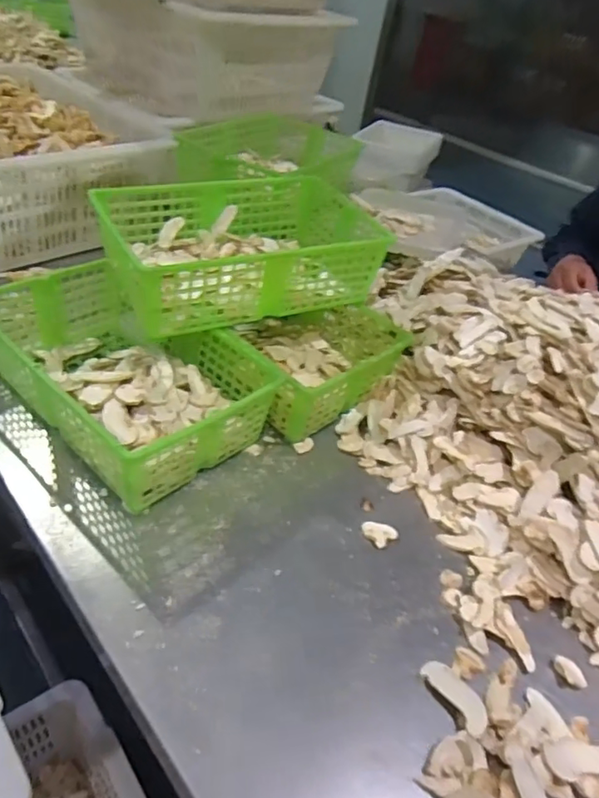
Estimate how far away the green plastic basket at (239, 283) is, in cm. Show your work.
Opposite edges: (107, 258), (393, 238)
True size ~ 38.0 cm
Apparent size = sqrt((393 - 107)**2 + (258 - 238)**2) = 287 px
Focal length ~ 570 px
Distance = focal length * true size / apparent size = 570 * 38.0 / 287 = 75.5 cm
